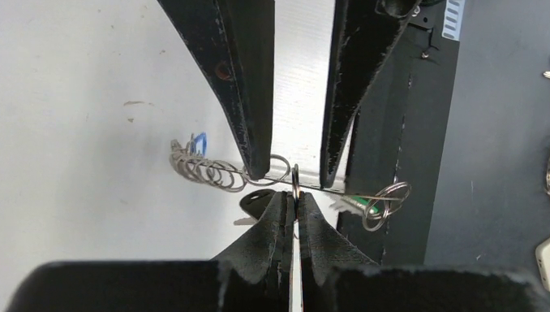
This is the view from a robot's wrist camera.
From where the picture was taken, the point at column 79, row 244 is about 33.9cm away.
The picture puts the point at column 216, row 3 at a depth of 8.3cm.
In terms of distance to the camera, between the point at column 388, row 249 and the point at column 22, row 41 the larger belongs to the point at column 388, row 249.
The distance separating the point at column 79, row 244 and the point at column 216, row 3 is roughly 32.9cm.
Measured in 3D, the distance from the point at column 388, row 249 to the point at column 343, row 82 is 38.6cm.
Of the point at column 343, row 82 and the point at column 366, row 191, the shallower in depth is the point at column 343, row 82.
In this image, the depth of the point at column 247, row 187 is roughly 37.7cm.
